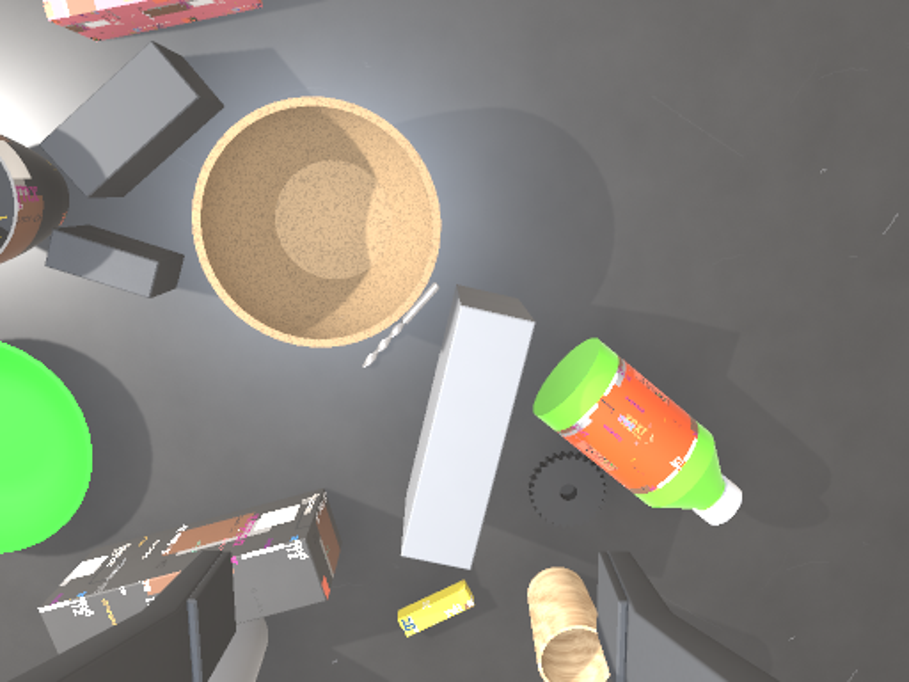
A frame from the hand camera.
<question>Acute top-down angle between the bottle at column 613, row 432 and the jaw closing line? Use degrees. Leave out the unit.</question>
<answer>40</answer>
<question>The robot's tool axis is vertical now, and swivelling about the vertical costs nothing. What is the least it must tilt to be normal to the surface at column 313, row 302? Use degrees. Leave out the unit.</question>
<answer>65</answer>
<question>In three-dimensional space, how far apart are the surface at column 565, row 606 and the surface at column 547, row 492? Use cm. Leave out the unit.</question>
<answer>7.2</answer>
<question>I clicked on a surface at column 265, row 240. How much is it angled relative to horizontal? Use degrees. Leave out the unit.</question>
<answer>61</answer>
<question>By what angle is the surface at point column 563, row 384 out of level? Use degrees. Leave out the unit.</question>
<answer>90</answer>
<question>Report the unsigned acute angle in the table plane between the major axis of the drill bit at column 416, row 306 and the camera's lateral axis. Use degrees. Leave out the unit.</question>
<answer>48</answer>
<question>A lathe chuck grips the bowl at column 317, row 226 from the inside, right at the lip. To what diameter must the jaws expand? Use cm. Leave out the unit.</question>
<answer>12.3</answer>
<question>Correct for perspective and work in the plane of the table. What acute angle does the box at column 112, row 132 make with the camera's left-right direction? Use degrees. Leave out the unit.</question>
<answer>39</answer>
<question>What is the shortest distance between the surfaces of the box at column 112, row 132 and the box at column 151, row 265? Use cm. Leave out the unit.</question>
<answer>2.3</answer>
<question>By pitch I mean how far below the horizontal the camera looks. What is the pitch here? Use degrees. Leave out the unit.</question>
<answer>78</answer>
